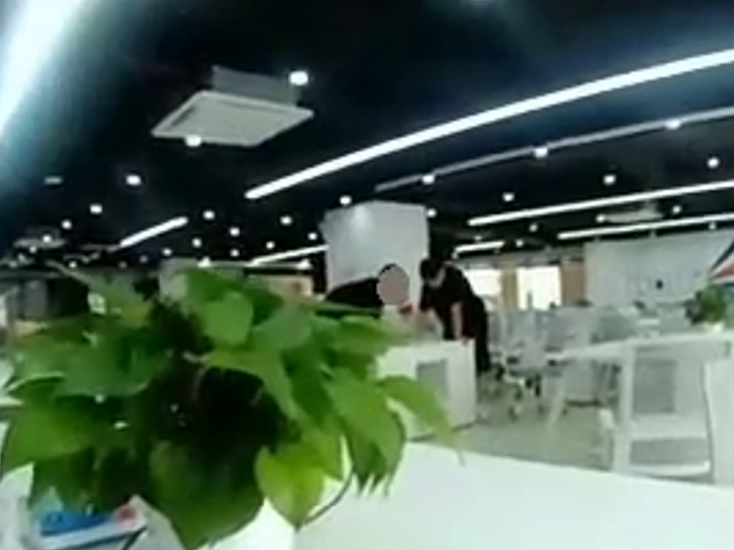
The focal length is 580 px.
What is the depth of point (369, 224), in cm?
549.6
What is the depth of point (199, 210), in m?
5.624
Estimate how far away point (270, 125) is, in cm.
407.8
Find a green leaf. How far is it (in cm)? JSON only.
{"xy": [394, 394], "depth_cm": 46.9}
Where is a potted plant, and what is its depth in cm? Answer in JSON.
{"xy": [218, 397], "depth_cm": 41.5}
